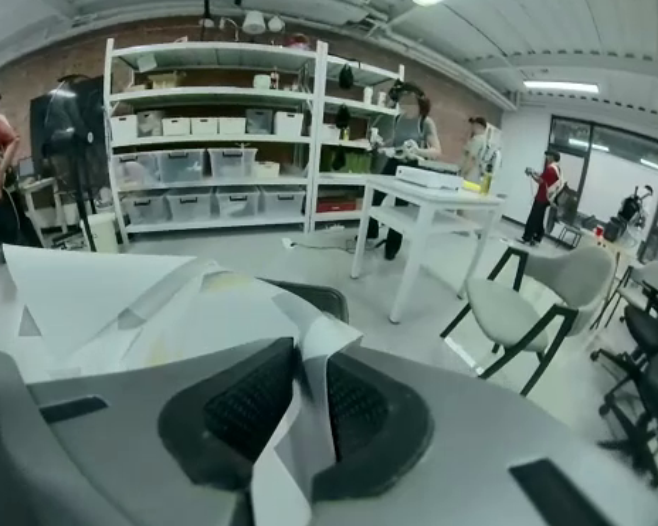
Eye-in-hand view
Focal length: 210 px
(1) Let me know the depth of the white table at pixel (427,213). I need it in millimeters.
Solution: Somewhere near 964 mm.
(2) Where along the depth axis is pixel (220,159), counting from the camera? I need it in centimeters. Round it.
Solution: About 157 cm from the camera.
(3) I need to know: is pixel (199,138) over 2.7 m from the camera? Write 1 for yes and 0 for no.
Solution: 0
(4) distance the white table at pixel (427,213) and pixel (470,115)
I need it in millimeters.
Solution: Just about 4128 mm.
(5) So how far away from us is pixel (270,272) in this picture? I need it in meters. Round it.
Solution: Roughly 1.61 m from the viewpoint.
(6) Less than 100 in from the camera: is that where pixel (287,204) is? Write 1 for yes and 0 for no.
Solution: 1
